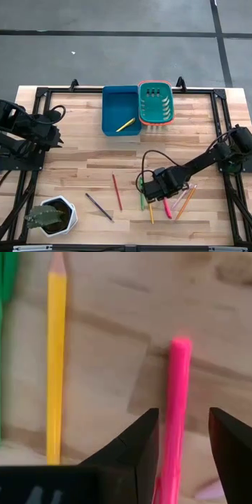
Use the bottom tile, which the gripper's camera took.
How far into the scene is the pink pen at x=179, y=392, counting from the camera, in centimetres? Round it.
11
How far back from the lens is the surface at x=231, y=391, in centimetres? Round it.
11
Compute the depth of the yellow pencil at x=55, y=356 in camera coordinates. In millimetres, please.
112
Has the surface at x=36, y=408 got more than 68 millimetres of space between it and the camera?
Yes
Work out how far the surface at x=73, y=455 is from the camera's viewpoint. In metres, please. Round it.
0.14
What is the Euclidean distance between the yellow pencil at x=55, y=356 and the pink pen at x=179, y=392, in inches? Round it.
2
